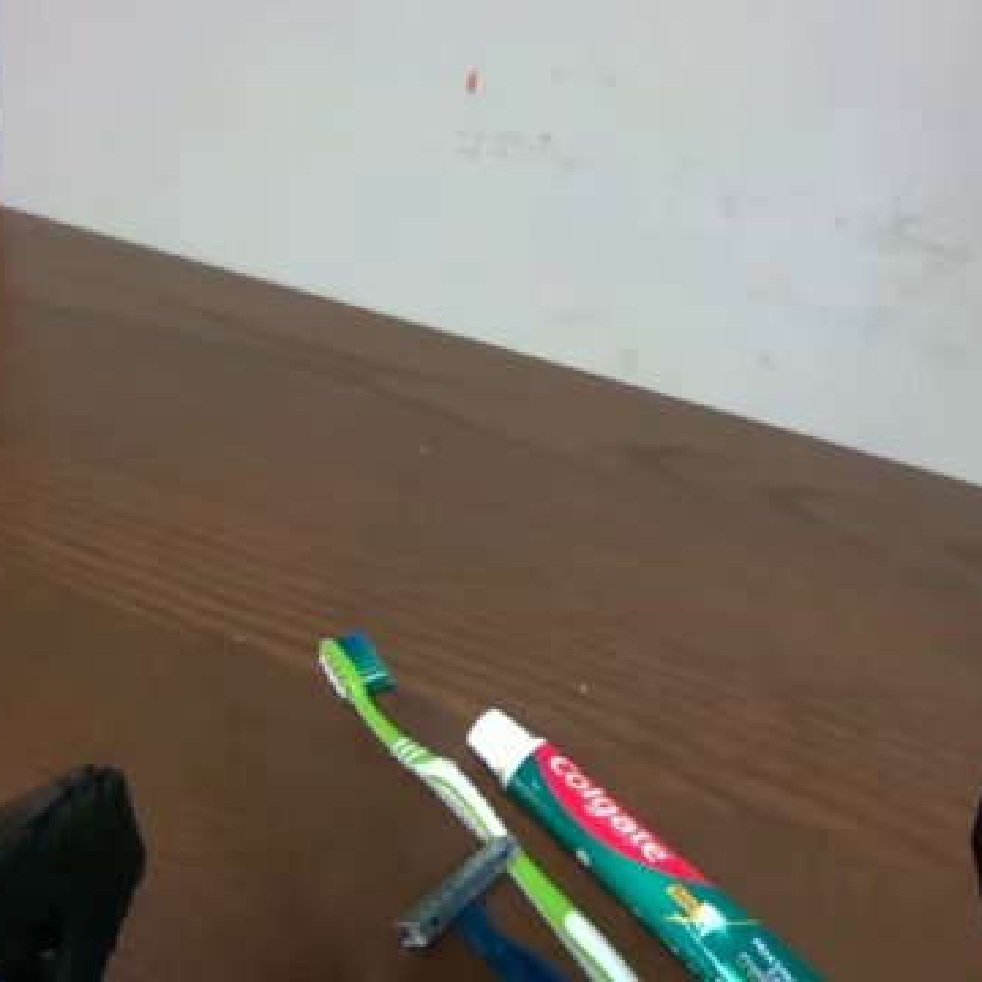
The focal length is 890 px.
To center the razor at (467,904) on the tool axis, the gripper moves 0.02 metres to the left and 0.15 metres down.
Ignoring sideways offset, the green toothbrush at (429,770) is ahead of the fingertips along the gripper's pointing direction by 0.15 metres.
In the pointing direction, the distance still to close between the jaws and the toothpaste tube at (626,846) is 0.13 metres.
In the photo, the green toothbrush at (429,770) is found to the left of the gripper.
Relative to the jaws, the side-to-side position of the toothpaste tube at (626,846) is 0.03 metres to the right.
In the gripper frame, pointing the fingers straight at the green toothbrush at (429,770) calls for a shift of 0.04 metres to the left and 0.14 metres down.
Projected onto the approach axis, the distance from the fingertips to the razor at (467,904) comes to 0.11 metres.
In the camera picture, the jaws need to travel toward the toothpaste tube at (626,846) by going down.
